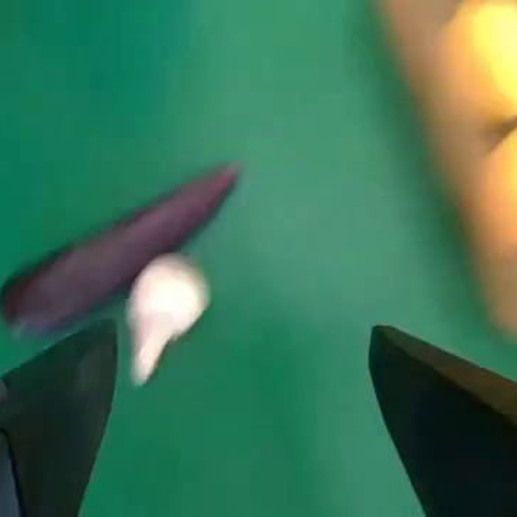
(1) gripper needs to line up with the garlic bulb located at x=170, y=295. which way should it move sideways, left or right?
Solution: left
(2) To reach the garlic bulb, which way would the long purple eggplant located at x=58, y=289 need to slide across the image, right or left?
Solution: right
